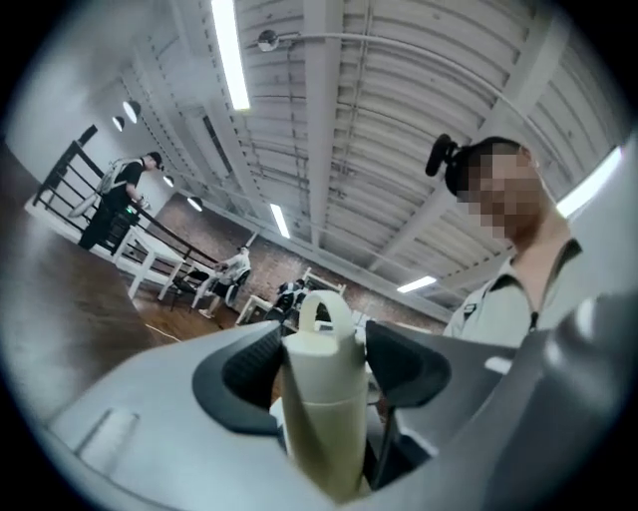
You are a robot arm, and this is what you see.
<question>Which one is closer to the lens, the point at (426,205) or the point at (252,302), in this image?</question>
<answer>The point at (426,205)</answer>
<question>the point at (437,237) further than 15ft from cam
Answer yes or no.</question>
<answer>No</answer>
<question>Where along the depth axis is the point at (184,303), counting from the camera?</question>
<answer>6.9ft</answer>
<question>Estimate depth: the point at (373,203).</question>
<answer>7.4ft</answer>
<question>Identify the one closer to the camera: the point at (419,170) or the point at (288,245).</question>
<answer>The point at (419,170)</answer>
<question>Calculate the distance from the point at (184,303) to the point at (437,237).</question>
<answer>15.0ft</answer>
